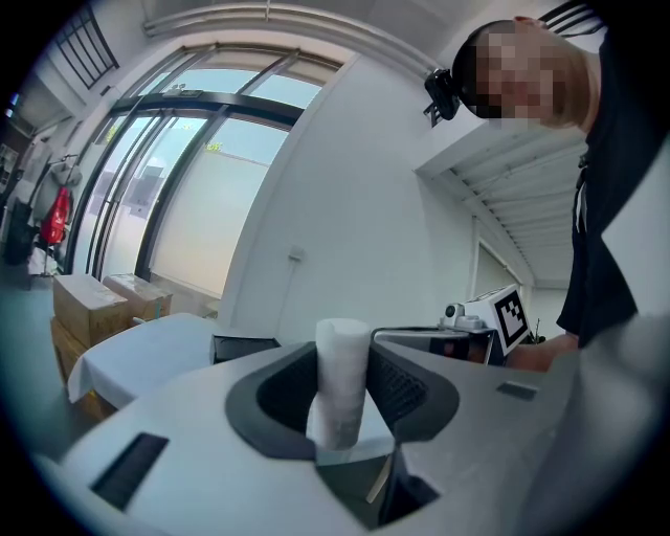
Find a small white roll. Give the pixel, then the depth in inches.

[340, 385], 3.3in

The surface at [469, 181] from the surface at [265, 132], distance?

around 89.3in

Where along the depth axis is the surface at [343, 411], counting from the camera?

around 3.2in

